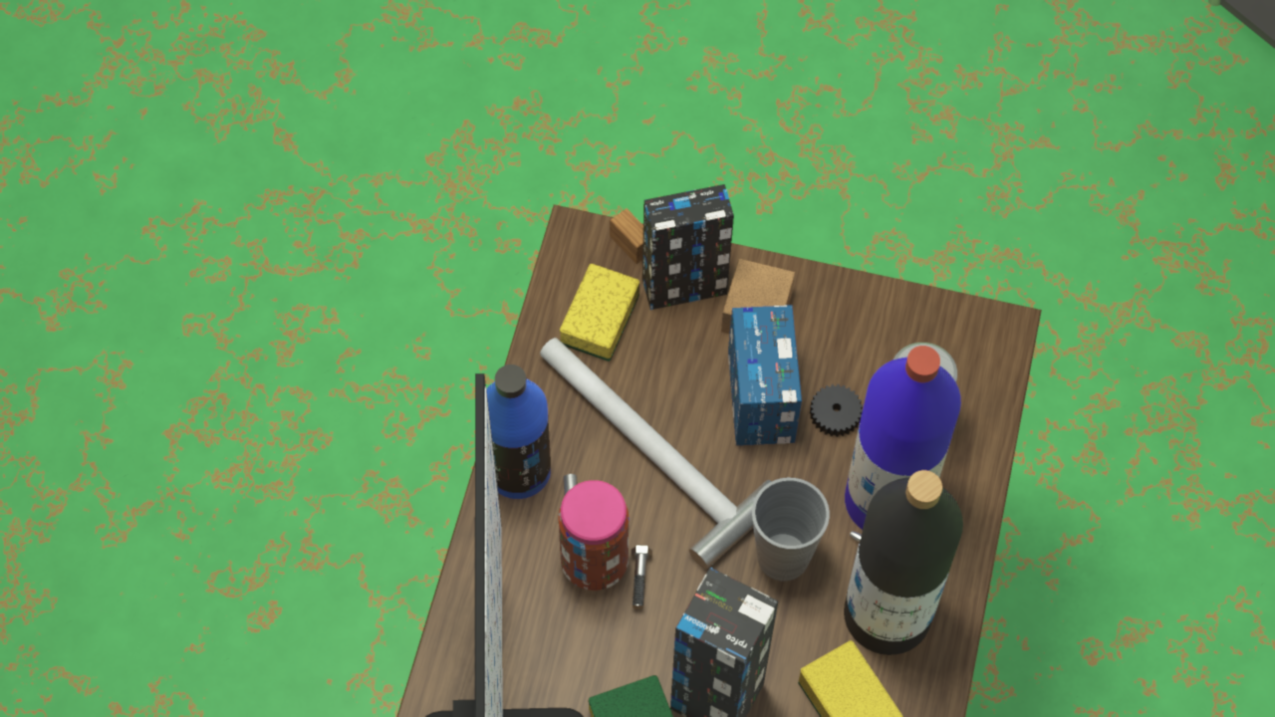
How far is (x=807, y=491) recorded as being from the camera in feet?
7.348

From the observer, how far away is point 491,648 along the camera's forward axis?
6.324ft

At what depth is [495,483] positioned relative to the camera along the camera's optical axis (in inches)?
82.34

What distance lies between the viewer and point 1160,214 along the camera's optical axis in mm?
3285

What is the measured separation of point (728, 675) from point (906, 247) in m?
1.299

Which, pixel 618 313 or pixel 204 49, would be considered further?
pixel 204 49

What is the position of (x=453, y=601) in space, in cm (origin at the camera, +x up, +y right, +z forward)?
(-24.3, -18.4, 229.1)

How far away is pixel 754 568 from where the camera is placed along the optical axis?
7.579ft

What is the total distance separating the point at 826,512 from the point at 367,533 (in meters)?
0.996

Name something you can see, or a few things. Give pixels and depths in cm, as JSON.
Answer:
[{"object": "sponge", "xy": [600, 312], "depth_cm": 240.4}, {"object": "bottle", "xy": [519, 433], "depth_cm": 221.1}]

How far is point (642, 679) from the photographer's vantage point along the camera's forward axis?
87.60 inches

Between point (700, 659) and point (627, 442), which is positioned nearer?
point (700, 659)

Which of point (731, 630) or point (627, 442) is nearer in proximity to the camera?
point (731, 630)

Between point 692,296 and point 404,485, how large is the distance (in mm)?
779

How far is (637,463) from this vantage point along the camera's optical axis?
2.362 meters

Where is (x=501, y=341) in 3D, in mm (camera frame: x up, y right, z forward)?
(24, -189, 3182)

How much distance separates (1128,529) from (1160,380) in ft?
0.761

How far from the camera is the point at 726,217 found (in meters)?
2.306
